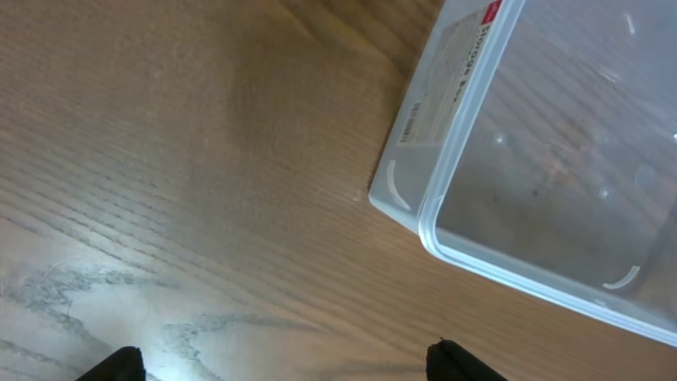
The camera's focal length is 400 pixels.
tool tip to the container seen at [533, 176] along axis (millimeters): 233
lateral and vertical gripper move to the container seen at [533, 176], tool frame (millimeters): right 186; down 38
